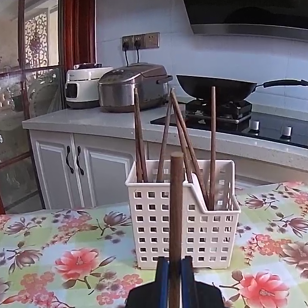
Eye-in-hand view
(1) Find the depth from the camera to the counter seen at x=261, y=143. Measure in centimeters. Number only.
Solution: 67.2
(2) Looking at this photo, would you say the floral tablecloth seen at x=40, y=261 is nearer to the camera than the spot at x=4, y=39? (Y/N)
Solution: Y
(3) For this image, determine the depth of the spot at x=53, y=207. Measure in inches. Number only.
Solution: 54.5
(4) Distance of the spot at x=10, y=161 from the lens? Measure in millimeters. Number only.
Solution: 1381
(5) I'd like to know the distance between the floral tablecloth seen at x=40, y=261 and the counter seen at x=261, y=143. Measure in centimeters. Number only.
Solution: 60.0
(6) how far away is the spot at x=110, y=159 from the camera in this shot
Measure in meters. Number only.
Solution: 1.001
